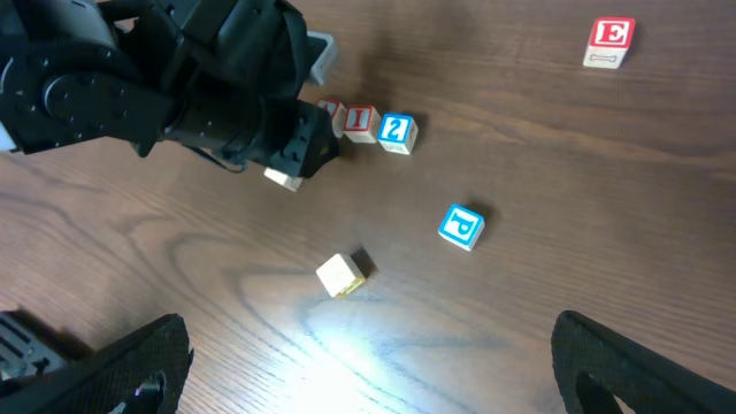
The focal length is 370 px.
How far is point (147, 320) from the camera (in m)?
0.457
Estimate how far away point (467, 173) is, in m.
0.363
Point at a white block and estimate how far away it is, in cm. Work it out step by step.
Location: (340, 276)
Edge pixels: (325, 286), (354, 264)
Span in the image = sqrt((354 - 325)^2 + (286 - 264)^2) = 36 px
True span: about 3.5 cm
Distance from the camera = focal length * true span / span in the image = 370 * 3.5 / 36 = 36.0 cm
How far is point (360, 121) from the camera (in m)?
0.384
